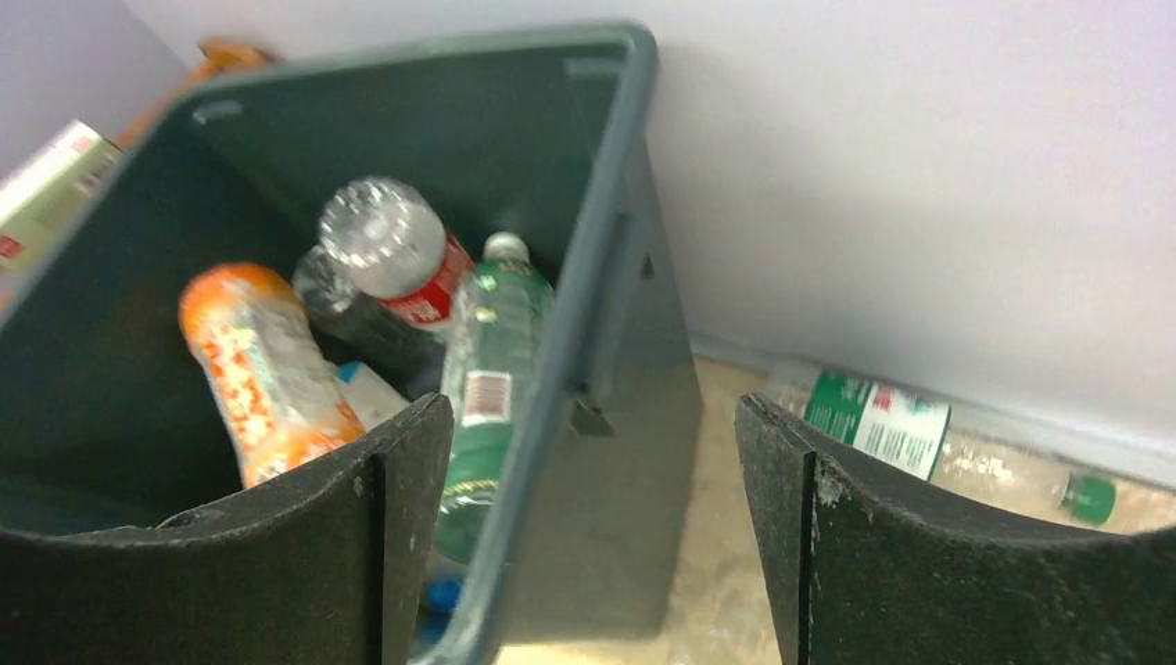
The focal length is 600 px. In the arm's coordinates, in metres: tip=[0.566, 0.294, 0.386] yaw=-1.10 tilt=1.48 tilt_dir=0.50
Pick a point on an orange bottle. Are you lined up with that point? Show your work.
Orange bottle: pixel (291, 421)
Spot straight below the gripper: (741, 619)
Gap right in the image ≈ -0.182 m
Gap up in the image ≈ 0.059 m
Image right, in the arm's axes = (cos(yaw), sin(yaw)) = (cos(-1.10), sin(-1.10)) = (0.454, -0.891)
Image up, in the arm's axes = (-sin(yaw), cos(yaw)) = (0.891, 0.454)
Move = gap right * image right + gap up * image up = -0.182 * (0.454, -0.891) + 0.059 * (0.891, 0.454) = (-0.030, 0.189) m
Target = tip + move = (0.566, 0.294) + (-0.030, 0.189) = (0.536, 0.483) m
Distance to move = sqrt((-0.030)^2 + 0.189^2) = 0.191 m
Lined up (within 0.02 m)? 0.191 >= 0.02, so no
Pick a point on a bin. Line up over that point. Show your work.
Bin: pixel (495, 118)
Spot straight below the gripper: (741, 619)
Gap right in the image ≈ -0.070 m
Gap up in the image ≈ 0.205 m
Image right, in the arm's axes = (cos(yaw), sin(yaw)) = (cos(-1.10), sin(-1.10)) = (0.454, -0.891)
Image up, in the arm's axes = (-sin(yaw), cos(yaw)) = (0.891, 0.454)
Move = gap right * image right + gap up * image up = -0.070 * (0.454, -0.891) + 0.205 * (0.891, 0.454) = (0.151, 0.155) m
Target = tip + move = (0.566, 0.294) + (0.151, 0.155) = (0.717, 0.449) m
Distance to move = sqrt(0.151^2 + 0.155^2) = 0.216 m
Lined up before the move (within 0.02 m)? 0.216 >= 0.02, so no
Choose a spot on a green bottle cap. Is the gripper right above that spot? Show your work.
Green bottle cap: pixel (1087, 502)
Spot straight below the gripper: (741, 619)
Gap right in the image ≈ 0.230 m
Gap up in the image ≈ 0.051 m
Image right, in the arm's axes = (cos(yaw), sin(yaw)) = (cos(-1.10), sin(-1.10)) = (0.454, -0.891)
Image up, in the arm's axes = (-sin(yaw), cos(yaw)) = (0.891, 0.454)
Move = gap right * image right + gap up * image up = 0.230 * (0.454, -0.891) + 0.051 * (0.891, 0.454) = (0.150, -0.182) m
Target = tip + move = (0.566, 0.294) + (0.150, -0.182) = (0.716, 0.112) m
Distance to move = sqrt(0.150^2 + (-0.182)^2) = 0.236 m
Lined up (within 0.02 m)? 0.236 >= 0.02, so no
